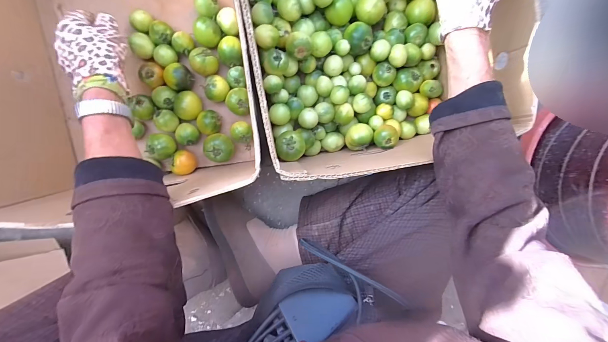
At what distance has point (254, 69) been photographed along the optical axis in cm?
29.4

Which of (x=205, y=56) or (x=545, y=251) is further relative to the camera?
(x=205, y=56)

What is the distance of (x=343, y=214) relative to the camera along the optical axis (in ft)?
1.389

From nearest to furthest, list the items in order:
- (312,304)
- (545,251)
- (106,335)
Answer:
1. (106,335)
2. (545,251)
3. (312,304)

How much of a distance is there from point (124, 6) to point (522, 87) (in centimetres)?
63.1

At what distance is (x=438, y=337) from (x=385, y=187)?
23.2cm

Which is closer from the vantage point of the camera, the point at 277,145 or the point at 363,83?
the point at 277,145

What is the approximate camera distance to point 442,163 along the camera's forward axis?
321 mm

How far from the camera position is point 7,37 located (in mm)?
392

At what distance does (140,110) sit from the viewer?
448 millimetres

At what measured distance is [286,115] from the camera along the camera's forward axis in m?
0.430

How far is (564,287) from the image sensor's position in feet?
0.706

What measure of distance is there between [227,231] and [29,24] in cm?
46.1

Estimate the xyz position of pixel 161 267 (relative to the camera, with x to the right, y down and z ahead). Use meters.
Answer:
(-0.136, 0.092, 0.254)

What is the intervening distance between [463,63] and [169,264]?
383mm

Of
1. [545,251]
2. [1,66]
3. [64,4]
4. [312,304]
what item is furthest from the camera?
[64,4]

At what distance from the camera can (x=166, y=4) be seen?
1.558 feet

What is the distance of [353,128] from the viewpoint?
0.460m

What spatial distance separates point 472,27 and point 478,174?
163mm

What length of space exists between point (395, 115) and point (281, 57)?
9.33 inches

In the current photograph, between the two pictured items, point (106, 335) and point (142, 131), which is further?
point (142, 131)

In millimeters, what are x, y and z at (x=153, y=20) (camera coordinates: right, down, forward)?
(-252, -252, 445)

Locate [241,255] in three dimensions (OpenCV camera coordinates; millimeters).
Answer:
(-102, 140, 438)
